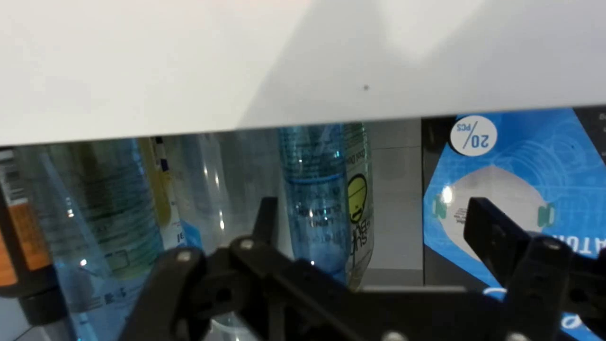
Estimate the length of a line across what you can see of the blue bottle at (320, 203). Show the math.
Physical size ≈ 3.2 cm
Opposite edges: (287, 206), (347, 202)
Size in the image = √((347 - 287)² + (206 - 202)²) = 60 px
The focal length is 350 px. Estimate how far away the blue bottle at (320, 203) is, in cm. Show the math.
Distance from the camera = focal length × physical size / size in the image = 350 × 3.2 / 60 = 18.7 cm
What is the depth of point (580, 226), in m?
0.175
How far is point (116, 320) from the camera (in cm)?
16.9
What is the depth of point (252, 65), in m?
0.092
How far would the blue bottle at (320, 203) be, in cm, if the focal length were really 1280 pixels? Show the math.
Distance from the camera = focal length × physical size / size in the image = 1280 × 3.2 / 60 = 68.3 cm
